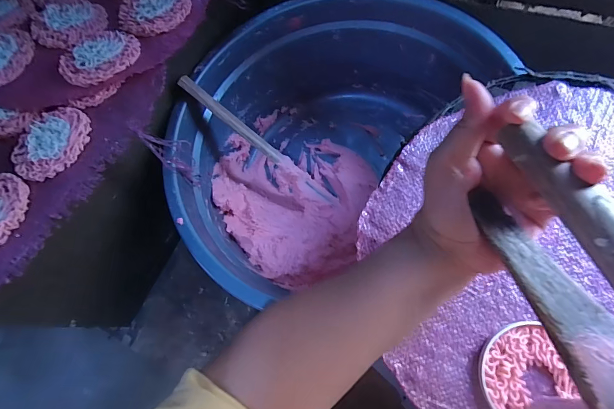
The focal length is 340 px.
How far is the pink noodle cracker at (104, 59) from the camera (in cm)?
35.1
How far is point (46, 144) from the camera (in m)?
0.321
